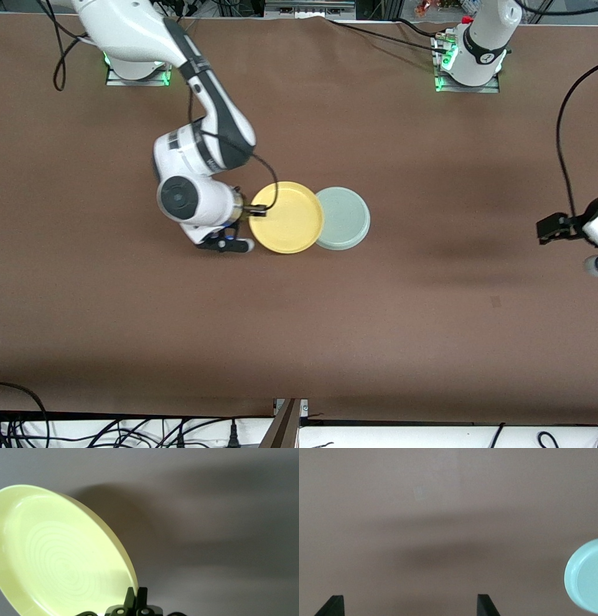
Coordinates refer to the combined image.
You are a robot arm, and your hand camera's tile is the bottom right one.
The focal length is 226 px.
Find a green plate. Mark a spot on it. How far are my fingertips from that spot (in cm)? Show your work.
Where the fingertips would meet: at (410, 599), depth ≈ 16.4 cm
Green plate: at (592, 576), depth ≈ 48.5 cm
Forward = object depth − fingertip depth = 48.5 − 16.4 = 32.1 cm
Right of the fingertips ≈ 37.4 cm
Down from the fingertips ≈ 7.2 cm
Straight-line distance = √(forward² + right² + down²) = √(32.1² + 37.4² + 7.2²) = 49.8 cm
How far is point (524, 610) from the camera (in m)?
0.528
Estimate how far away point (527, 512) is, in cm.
49.9
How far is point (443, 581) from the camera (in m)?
0.532
